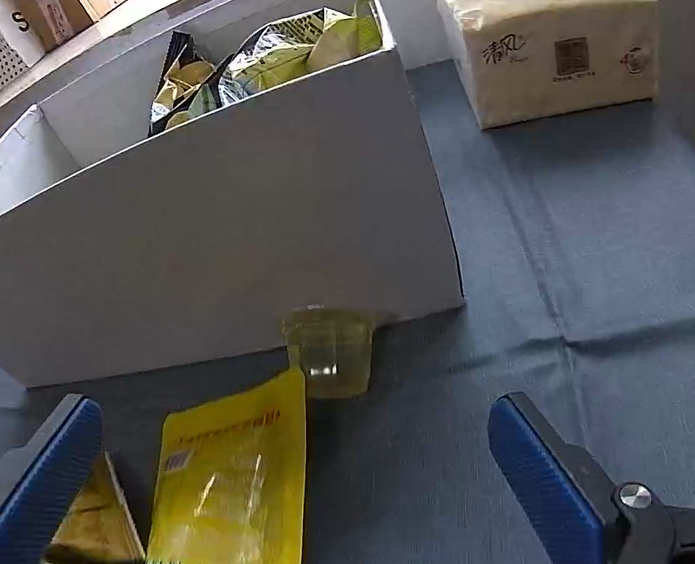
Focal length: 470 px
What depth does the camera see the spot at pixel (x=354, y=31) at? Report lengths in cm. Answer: Looks like 17.8 centimetres.
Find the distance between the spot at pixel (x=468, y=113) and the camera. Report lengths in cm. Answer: 30.0 centimetres from the camera.
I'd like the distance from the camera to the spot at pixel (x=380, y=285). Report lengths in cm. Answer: About 18.9 centimetres.
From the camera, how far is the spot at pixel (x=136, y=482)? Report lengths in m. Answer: 0.190 metres from the camera.
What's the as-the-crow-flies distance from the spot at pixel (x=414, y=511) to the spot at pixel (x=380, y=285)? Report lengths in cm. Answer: Around 9.0 centimetres, point to point.
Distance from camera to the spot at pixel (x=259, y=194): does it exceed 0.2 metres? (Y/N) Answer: N.
